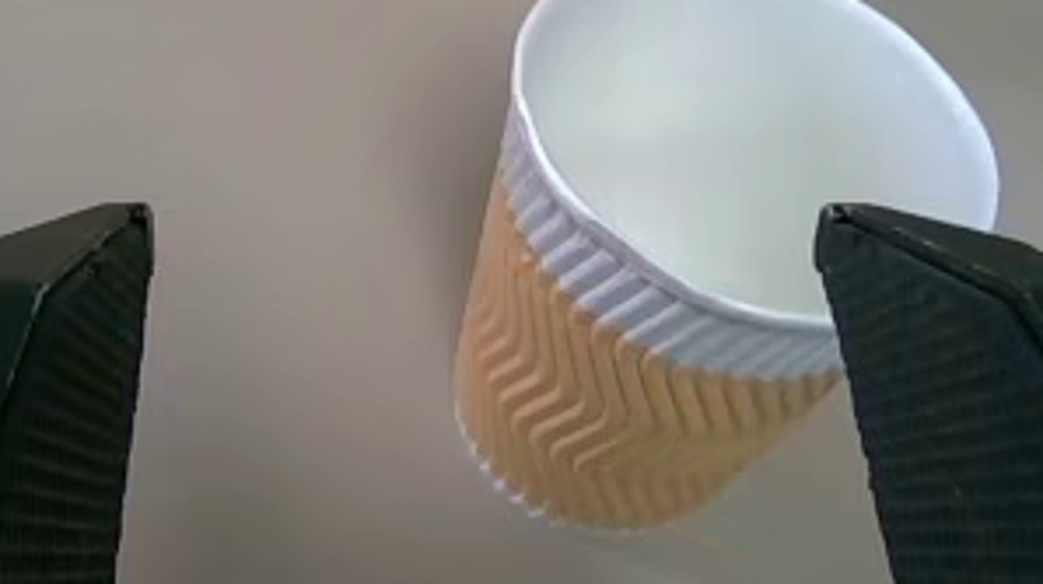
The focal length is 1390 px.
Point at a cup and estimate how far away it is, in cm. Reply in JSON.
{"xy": [705, 92], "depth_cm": 22.6}
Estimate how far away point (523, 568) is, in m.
0.227
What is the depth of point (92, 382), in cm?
8.8
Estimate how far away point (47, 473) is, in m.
0.077
